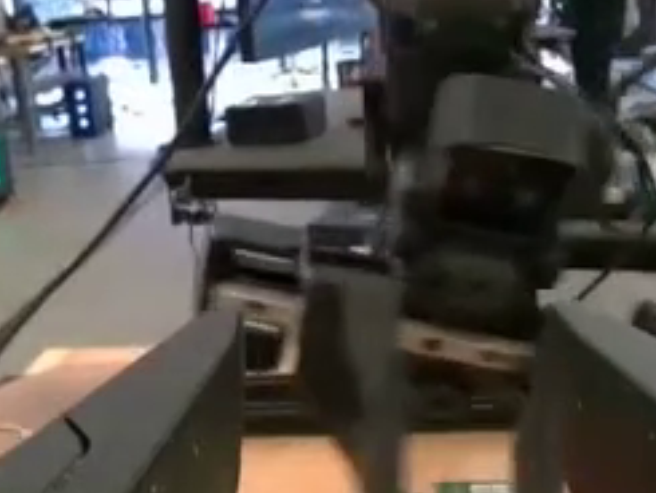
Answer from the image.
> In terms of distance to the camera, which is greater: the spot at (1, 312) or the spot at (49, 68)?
The spot at (49, 68)
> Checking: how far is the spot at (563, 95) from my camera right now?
About 29.3 cm
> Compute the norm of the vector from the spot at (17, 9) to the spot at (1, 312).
About 278.1 cm
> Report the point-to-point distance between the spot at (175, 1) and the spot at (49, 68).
About 488.1 cm
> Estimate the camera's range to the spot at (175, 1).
About 111.0 cm
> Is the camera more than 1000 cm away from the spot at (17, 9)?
No
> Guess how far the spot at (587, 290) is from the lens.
About 97.0 cm
